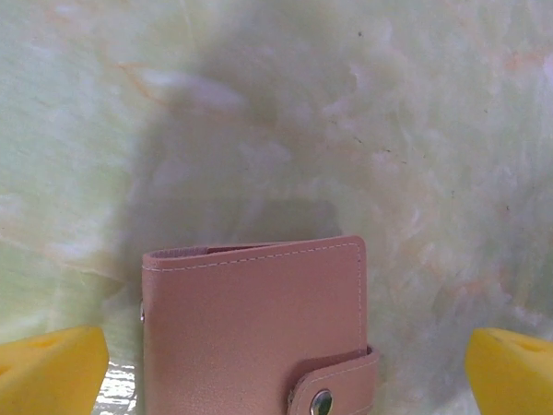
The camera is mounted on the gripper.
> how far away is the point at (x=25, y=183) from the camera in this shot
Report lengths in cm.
9.0cm or so.
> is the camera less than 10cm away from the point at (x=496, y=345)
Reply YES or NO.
YES
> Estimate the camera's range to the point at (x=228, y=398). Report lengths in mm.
104mm, roughly.
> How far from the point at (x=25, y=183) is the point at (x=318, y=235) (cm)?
Around 9.4cm.
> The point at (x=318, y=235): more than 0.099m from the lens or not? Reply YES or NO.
YES
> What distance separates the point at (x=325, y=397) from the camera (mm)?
It's roughly 116mm from the lens.
